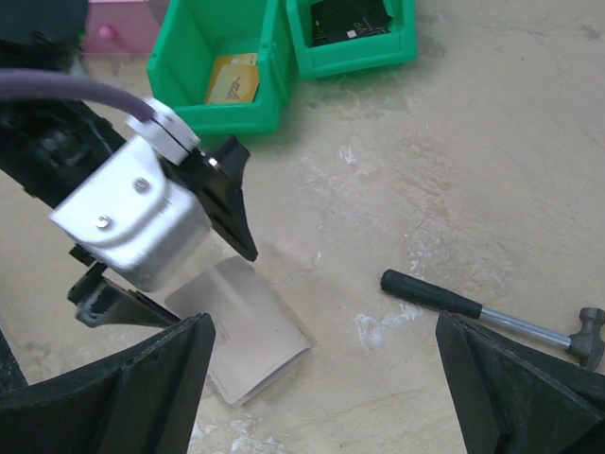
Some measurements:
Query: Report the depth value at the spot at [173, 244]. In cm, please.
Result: The depth of the spot at [173, 244] is 17.2 cm.
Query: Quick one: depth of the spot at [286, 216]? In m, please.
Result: The depth of the spot at [286, 216] is 0.393 m.
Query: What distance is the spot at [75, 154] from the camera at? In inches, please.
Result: The estimated depth of the spot at [75, 154] from the camera is 8.7 in.
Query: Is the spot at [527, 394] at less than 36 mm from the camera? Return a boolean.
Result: false
